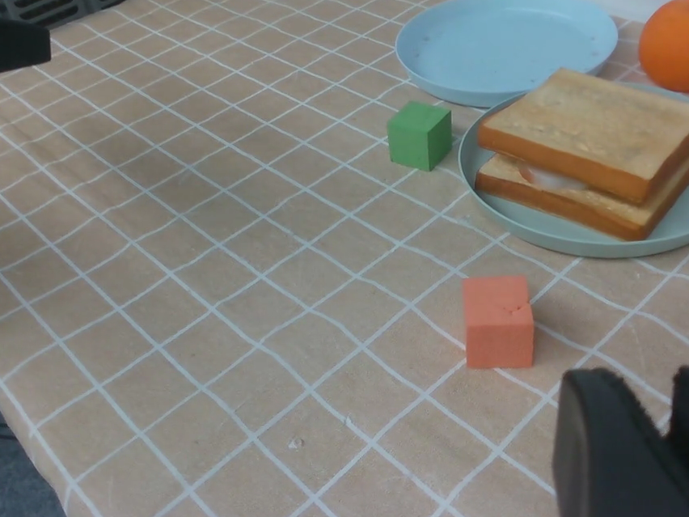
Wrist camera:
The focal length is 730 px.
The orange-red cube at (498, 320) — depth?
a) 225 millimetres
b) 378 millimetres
b
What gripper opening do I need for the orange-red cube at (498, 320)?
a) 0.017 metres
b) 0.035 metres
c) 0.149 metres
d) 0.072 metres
b
